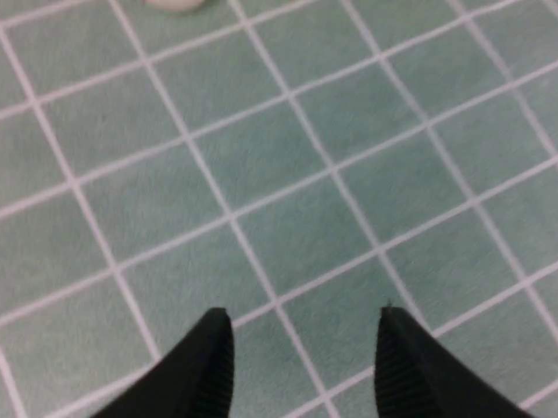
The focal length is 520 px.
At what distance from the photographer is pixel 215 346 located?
0.096 m

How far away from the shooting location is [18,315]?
0.656 ft

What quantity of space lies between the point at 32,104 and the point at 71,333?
0.098m

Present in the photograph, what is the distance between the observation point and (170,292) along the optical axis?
20.8 centimetres

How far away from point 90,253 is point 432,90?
16.8cm

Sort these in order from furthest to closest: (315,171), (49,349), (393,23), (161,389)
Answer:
(393,23), (315,171), (49,349), (161,389)

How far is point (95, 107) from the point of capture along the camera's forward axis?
228 mm

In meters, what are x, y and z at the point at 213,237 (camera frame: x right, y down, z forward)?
(-0.027, 0.012, 0.216)

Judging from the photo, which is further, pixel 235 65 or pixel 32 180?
pixel 235 65

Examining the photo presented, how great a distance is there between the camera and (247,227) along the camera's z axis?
0.718ft

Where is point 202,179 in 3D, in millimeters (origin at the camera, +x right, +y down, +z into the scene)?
(-32, -12, 223)

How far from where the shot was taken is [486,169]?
238mm

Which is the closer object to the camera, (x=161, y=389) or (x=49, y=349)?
(x=161, y=389)

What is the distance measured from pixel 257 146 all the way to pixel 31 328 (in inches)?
4.48

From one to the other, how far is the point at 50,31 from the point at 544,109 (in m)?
0.231

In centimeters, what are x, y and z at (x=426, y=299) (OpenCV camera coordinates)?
(6.2, 3.8, 21.7)

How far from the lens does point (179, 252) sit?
0.698ft

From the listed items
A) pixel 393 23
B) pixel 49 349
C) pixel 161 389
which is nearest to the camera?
pixel 161 389

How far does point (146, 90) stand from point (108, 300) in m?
0.092

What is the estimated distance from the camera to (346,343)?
20.9 cm

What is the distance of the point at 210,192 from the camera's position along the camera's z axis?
0.222 meters

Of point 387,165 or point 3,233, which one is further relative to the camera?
point 387,165

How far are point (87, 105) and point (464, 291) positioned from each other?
7.04 inches
